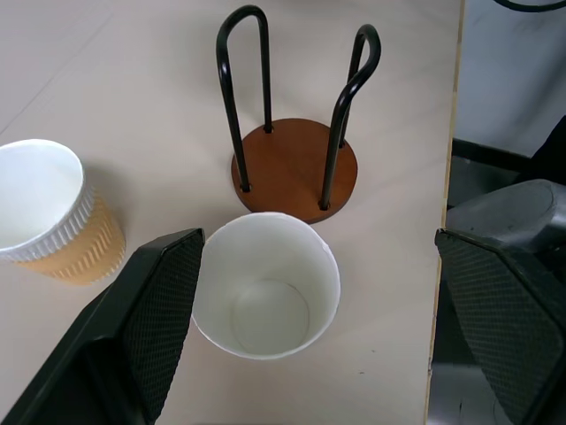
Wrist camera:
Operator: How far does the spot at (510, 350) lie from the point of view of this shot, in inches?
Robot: 2.8 in
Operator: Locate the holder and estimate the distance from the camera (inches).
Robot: (296, 169), 11.5 in
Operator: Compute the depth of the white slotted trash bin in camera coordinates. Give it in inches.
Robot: I don't see the white slotted trash bin anywhere in the frame.
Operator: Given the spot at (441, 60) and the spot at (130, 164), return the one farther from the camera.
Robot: the spot at (441, 60)
